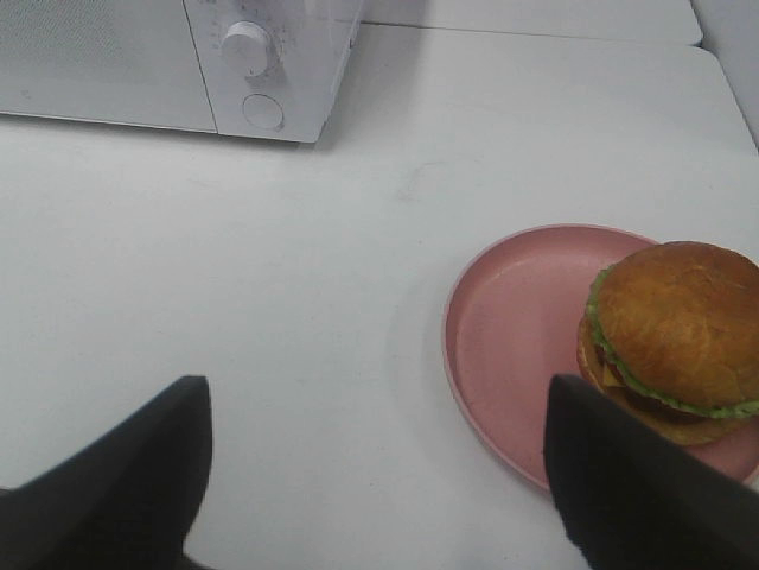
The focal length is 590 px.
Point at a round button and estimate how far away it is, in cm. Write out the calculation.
Pixel: (262, 112)
Opposite edges: (243, 111), (282, 111)
Size in the image = 282 - 243 = 39 px
Physical size ≈ 3.4 cm
Distance = focal length * physical size / size in the image = 590 * 3.4 / 39 = 51.4 cm
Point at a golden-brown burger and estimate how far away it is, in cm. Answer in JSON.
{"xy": [668, 337], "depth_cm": 30.9}
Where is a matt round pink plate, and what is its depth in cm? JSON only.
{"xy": [517, 302], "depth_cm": 42.0}
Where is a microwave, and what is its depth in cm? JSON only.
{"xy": [238, 68], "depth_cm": 45.9}
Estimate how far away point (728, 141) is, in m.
0.551
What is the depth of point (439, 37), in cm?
66.8
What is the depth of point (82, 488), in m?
0.074
